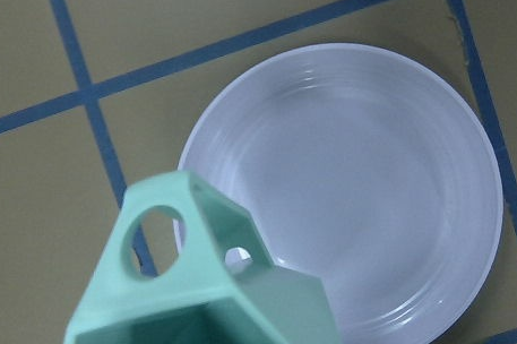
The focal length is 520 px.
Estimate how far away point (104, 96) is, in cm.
34.0
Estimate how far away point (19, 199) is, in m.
0.35
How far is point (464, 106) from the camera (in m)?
0.31
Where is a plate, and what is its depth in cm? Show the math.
Position in the image: (360, 164)
Endpoints: (259, 63), (470, 303)
Span in pixels = sqrt((470 - 259)**2 + (303 - 63)**2) = 320 px
Physical span ~ 19.3 cm
Distance from the camera = focal length * physical span / span in pixels = 520 * 19.3 / 320 = 31.4 cm
